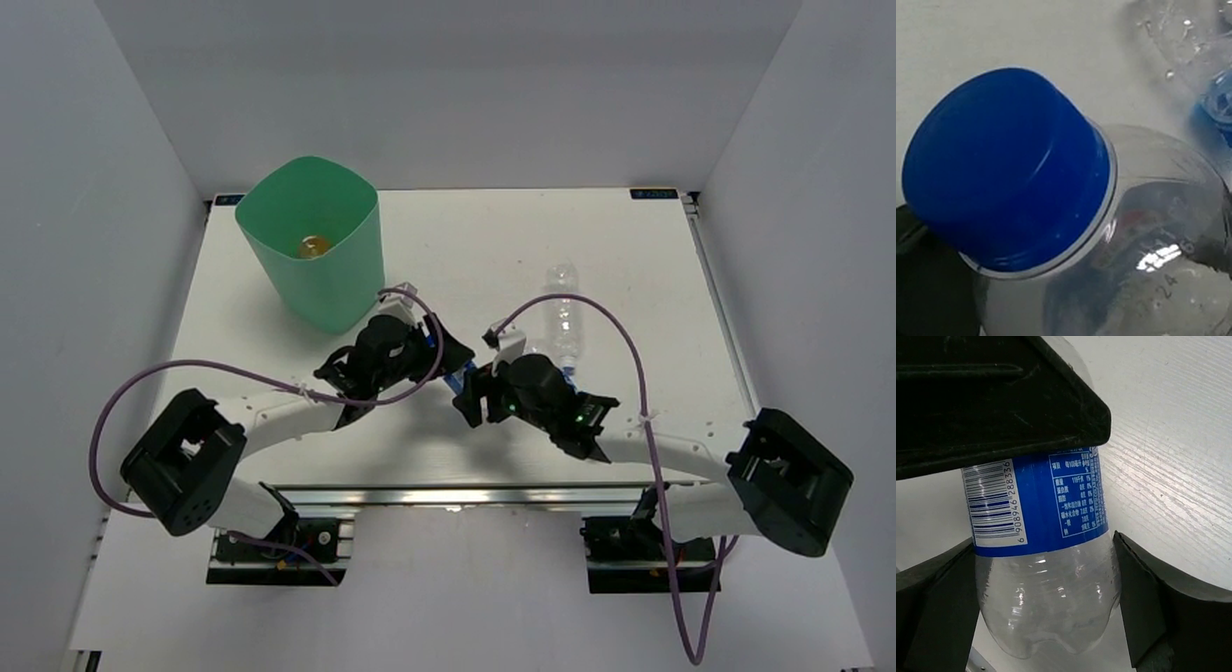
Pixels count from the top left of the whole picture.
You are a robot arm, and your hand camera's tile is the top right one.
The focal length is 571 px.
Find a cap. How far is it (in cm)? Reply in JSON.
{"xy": [1006, 167], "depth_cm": 8.9}
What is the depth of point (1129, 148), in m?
0.121
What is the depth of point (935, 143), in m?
0.095
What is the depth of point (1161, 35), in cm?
30.4
